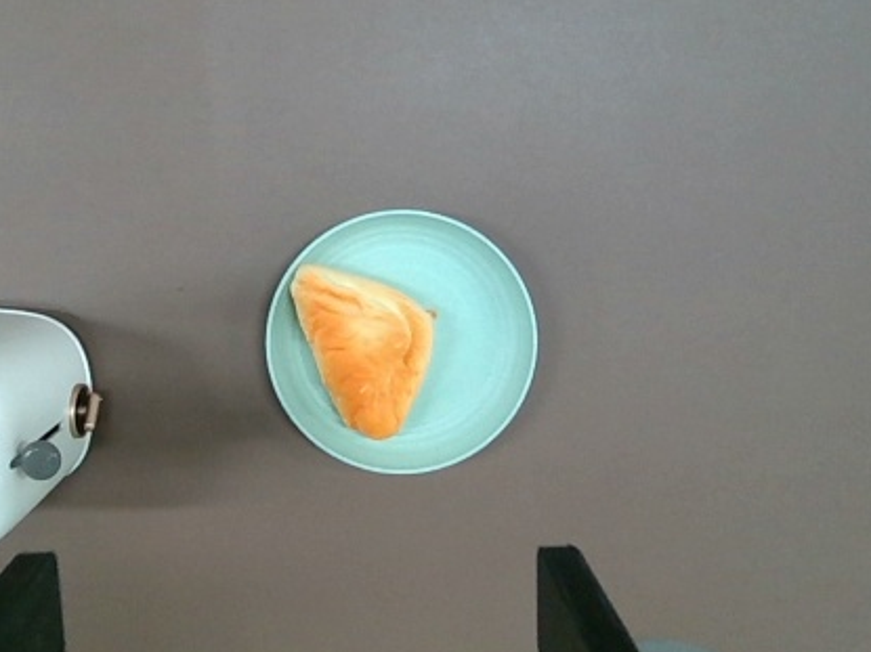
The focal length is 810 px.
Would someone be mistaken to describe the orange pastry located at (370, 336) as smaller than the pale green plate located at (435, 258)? no
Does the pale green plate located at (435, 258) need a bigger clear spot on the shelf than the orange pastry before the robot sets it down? yes
